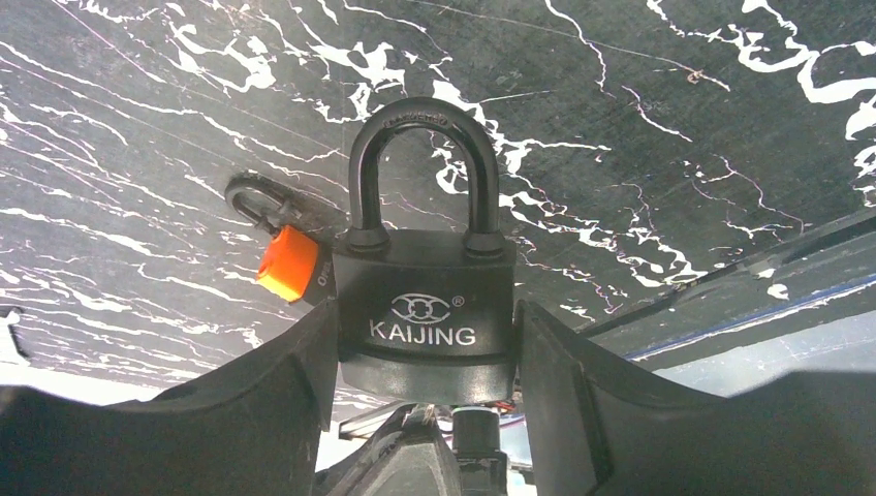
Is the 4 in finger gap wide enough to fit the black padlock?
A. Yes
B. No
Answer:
A
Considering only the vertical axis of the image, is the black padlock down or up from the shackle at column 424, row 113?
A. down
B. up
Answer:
A
